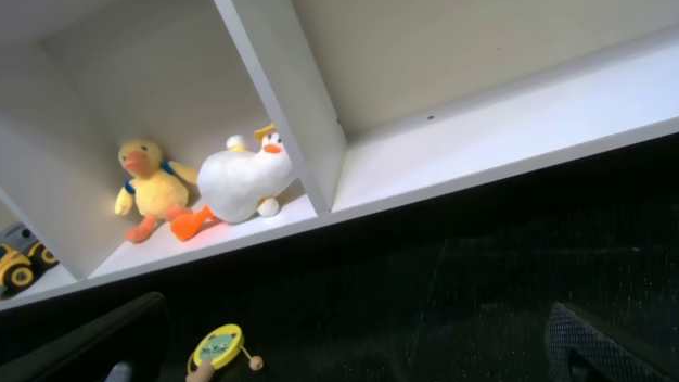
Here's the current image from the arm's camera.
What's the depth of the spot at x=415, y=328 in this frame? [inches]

11.5 in.

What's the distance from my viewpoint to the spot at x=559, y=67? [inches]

16.7 in.

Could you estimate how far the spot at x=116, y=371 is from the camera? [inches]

2.7 in.

